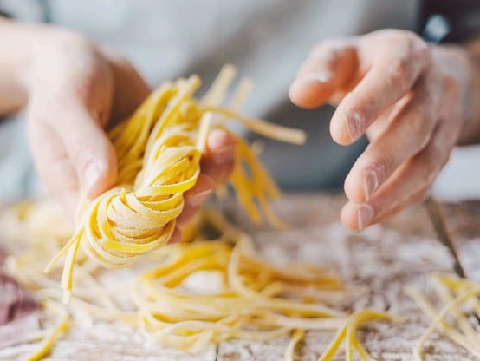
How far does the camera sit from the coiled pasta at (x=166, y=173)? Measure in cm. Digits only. 59
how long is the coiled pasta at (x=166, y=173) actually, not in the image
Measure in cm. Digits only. 17
